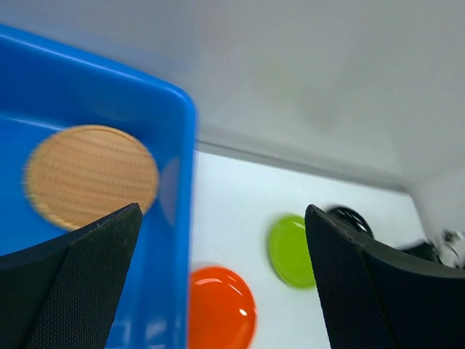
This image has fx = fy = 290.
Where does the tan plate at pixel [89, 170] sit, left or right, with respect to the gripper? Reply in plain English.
Horizontally, the tan plate is offset from the gripper to the left.
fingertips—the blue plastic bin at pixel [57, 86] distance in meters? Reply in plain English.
The gap between the jaw tips and the blue plastic bin is about 0.374 metres.
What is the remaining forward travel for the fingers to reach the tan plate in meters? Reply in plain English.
Depth-wise, along the approach, the tan plate lies in front of the fingers by 0.207 metres.
